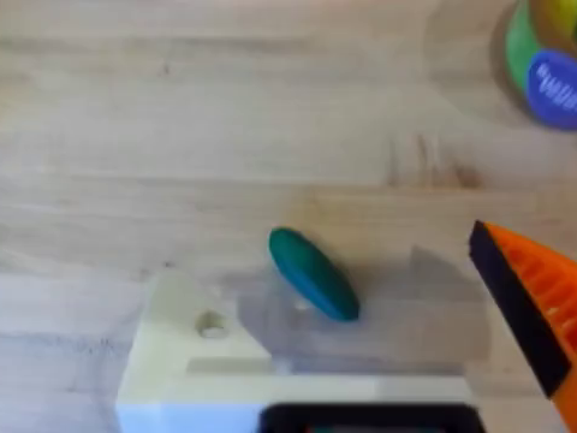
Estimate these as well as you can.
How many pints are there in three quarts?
There are six pints in three quarts.

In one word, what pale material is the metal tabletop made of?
Wood

What distance separates the spot at pixel (456, 73) from the camera (millimetres)? No need to be exact.
~379 millimetres.

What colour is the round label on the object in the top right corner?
The round label is blue-purple.

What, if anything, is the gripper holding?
The gripper isn't holding anything.

please estimate depth for the spot at pixel (228, 259)
Use millimetres. No need to be exact.
~355 millimetres.

How far does the dark green vegetable near (314, 273) lie from the point of view of this shot (millimetres)? No need to be exact.
~321 millimetres.

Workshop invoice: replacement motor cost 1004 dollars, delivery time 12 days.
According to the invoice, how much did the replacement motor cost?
1004 dollars

